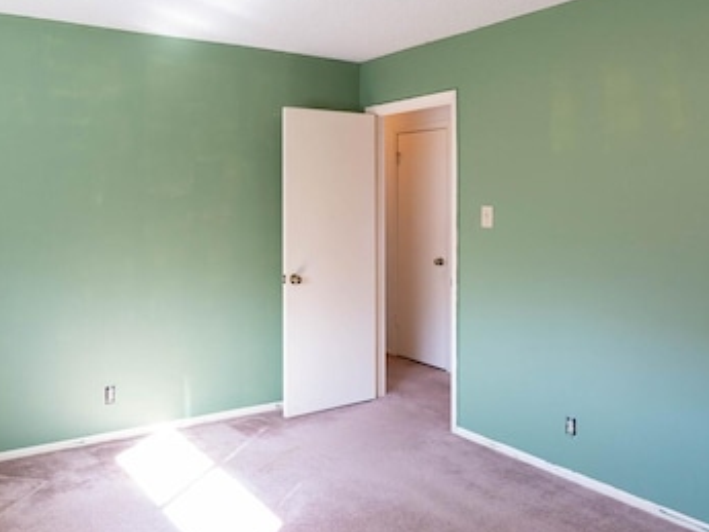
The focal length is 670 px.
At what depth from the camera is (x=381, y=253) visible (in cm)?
496

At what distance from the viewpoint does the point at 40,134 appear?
141 inches

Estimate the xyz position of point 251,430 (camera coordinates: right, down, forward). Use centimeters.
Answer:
(-66, 104, 421)

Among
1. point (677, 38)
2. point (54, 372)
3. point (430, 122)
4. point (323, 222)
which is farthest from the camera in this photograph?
point (430, 122)

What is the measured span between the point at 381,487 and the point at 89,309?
192 cm

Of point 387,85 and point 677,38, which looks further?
point 387,85

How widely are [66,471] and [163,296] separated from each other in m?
1.16

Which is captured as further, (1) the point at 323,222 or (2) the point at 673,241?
(1) the point at 323,222

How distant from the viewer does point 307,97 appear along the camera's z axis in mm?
4721

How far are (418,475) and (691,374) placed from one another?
139 centimetres

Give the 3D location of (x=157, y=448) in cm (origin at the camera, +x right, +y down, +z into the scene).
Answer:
(-116, 107, 383)

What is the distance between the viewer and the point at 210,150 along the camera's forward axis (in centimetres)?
427

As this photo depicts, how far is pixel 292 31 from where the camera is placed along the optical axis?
13.3 feet

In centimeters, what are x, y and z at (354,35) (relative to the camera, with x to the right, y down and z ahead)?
(-1, -144, 421)

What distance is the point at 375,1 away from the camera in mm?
3495

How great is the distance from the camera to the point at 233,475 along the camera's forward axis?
348 cm

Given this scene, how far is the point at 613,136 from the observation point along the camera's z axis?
11.2 ft

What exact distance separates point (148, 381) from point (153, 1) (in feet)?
7.23

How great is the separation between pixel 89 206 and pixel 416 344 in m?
3.46

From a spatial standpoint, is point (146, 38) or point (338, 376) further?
point (338, 376)

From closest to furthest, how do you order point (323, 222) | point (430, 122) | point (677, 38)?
point (677, 38)
point (323, 222)
point (430, 122)

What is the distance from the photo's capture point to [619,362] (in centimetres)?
344

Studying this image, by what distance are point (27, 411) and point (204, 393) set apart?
1099 mm
